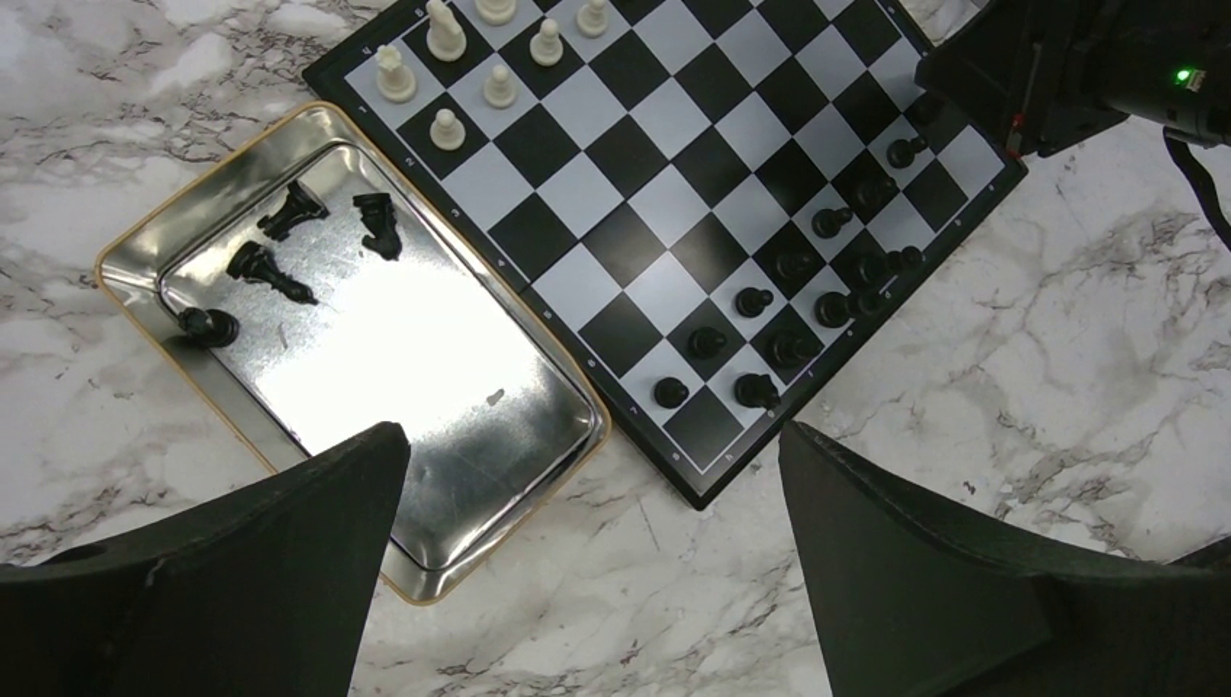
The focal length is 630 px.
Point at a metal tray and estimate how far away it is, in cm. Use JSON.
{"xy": [421, 349], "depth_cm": 30.6}
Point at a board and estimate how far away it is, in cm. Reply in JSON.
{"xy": [630, 189], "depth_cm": 31.6}
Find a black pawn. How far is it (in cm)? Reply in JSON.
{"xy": [668, 388], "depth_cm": 31.2}
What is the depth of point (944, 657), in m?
0.076
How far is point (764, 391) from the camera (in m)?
0.304
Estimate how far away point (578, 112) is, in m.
0.312
